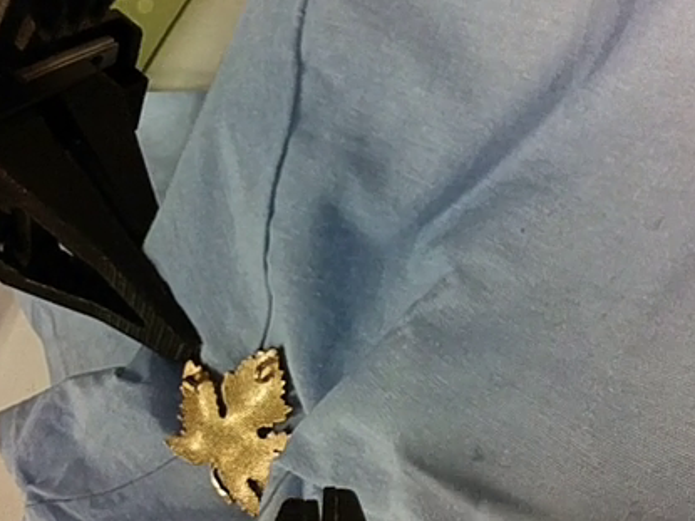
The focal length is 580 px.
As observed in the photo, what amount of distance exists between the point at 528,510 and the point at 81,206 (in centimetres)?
12.6

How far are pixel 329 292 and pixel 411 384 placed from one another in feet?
0.107

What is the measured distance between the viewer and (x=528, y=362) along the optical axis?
0.355 ft

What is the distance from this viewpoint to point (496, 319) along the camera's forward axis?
0.376ft

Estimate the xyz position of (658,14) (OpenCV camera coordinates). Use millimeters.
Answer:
(70, -53, 107)

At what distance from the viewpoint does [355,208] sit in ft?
0.453

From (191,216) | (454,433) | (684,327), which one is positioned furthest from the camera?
(191,216)

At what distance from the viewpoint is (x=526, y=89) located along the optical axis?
0.119 meters

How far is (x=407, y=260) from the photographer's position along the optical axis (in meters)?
0.133

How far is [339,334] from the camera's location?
139 mm

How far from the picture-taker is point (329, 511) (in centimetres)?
8.7

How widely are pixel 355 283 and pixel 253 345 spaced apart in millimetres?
32

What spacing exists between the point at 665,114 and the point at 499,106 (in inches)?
1.44

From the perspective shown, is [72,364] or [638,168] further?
[72,364]

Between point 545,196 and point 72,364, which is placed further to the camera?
point 72,364

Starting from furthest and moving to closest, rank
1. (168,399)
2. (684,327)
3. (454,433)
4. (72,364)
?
(72,364), (168,399), (454,433), (684,327)

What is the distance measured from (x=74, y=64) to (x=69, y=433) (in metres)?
0.121

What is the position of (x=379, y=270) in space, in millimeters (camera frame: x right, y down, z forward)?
(8, 2, 136)

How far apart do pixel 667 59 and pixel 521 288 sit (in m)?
0.059

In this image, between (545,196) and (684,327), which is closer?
(684,327)

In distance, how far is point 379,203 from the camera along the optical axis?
0.445 ft

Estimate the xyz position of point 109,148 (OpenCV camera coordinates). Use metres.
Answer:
(-0.066, -0.031, 0.149)

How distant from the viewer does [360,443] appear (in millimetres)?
122
